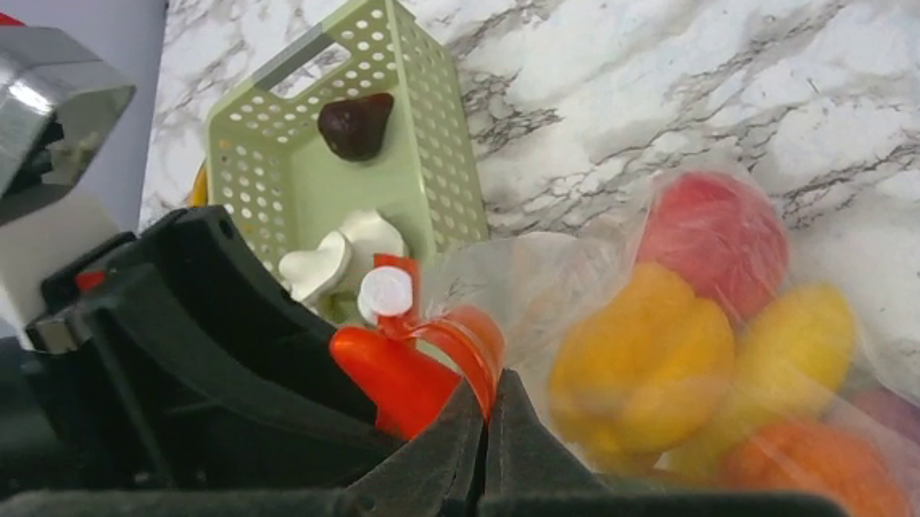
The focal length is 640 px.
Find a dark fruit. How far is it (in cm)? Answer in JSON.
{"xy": [352, 124], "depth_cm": 48.6}
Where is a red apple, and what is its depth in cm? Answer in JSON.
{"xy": [714, 229], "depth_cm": 29.8}
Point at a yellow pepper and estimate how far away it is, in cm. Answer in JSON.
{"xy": [642, 371], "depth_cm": 25.6}
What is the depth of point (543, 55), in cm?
45.4
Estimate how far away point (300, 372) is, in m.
0.22
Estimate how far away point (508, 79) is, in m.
0.47
